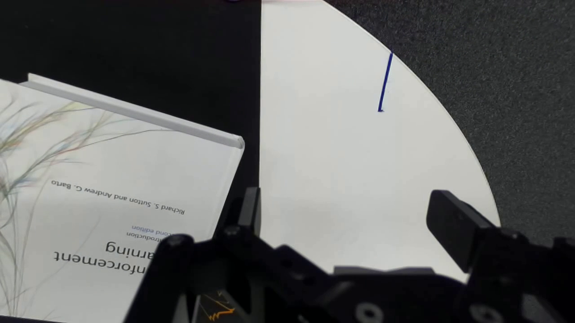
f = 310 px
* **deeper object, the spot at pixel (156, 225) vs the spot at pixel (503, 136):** the spot at pixel (503, 136)
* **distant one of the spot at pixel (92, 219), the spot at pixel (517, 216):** the spot at pixel (517, 216)
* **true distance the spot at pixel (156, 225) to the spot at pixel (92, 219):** 5.4 centimeters
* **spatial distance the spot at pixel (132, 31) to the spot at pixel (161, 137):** 9.0 centimeters
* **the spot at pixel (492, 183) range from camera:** 129.3 centimeters
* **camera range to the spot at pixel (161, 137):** 25.5 centimeters
